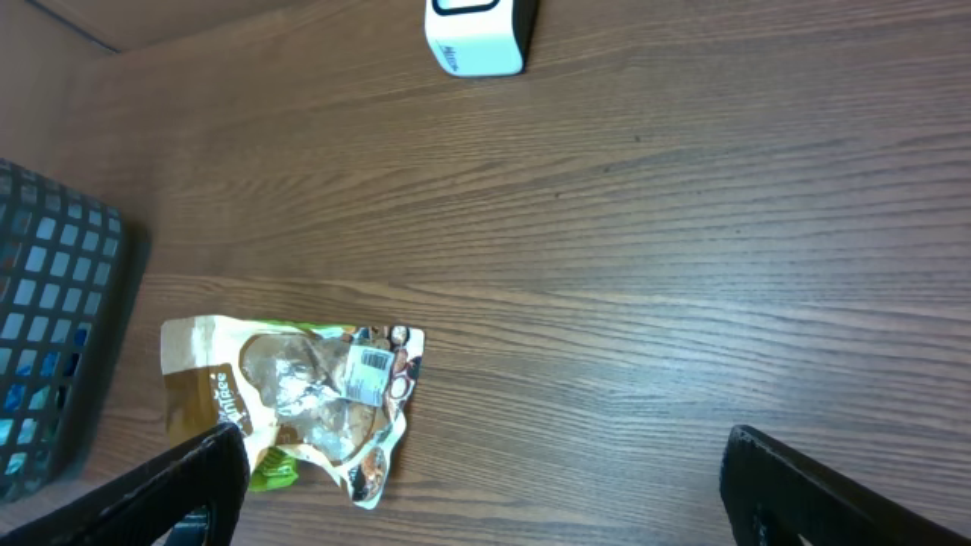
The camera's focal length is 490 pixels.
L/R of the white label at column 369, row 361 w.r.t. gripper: Left.
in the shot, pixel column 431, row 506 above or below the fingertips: Below.
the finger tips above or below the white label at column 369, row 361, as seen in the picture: Below.
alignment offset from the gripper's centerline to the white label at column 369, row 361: Left by 10.3 centimetres and down by 19.0 centimetres.
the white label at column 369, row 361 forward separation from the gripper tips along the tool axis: 30.0 centimetres.
